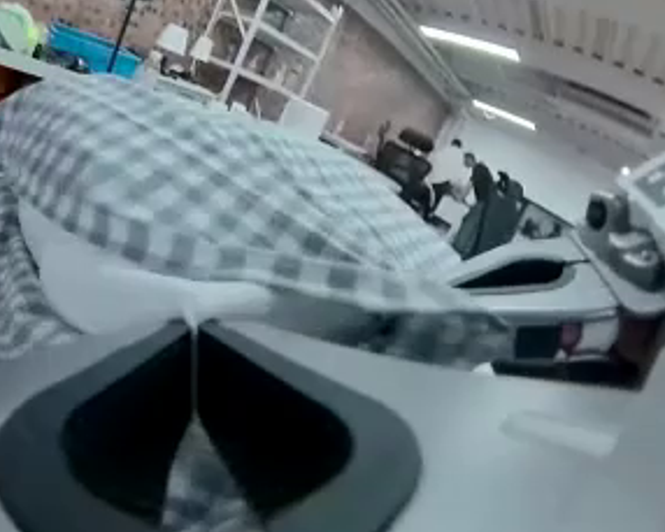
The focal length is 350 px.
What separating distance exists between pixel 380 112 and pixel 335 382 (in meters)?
5.851

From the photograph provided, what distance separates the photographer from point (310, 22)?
3.353 m

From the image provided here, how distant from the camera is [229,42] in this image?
2.770m

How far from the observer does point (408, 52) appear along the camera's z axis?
488.3 centimetres

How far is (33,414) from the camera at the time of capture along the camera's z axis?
55 millimetres

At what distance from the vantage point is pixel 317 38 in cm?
355.8

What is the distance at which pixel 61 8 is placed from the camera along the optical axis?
1526 millimetres

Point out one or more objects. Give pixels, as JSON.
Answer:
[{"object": "white pillow", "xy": [101, 263]}]

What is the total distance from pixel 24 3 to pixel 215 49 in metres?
1.773

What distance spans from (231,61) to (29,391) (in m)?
3.513

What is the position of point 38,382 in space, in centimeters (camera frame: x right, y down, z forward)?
(-5.9, 3.0, 6.1)

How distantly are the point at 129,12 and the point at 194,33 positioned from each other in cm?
253.3

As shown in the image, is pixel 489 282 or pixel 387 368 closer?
pixel 387 368

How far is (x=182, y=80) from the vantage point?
2270 millimetres

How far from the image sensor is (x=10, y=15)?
1.129 feet

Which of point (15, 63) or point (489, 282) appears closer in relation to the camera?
point (489, 282)

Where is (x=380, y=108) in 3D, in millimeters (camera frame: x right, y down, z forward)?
(849, -2342, 5309)
